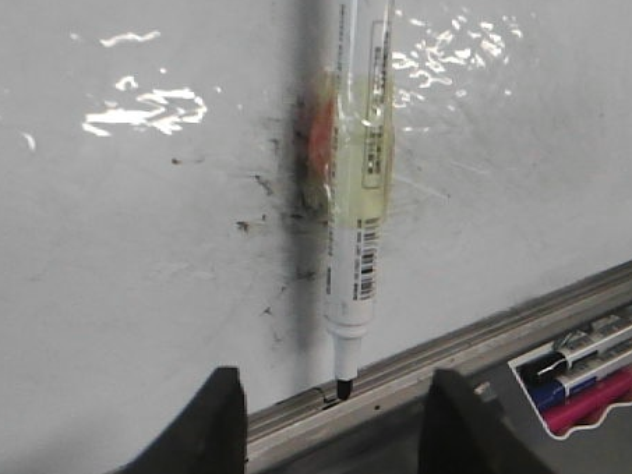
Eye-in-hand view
How far would the fingers have to move in a straight line to touch the whiteboard at <105, 78> in cm?
10.2 centimeters away.
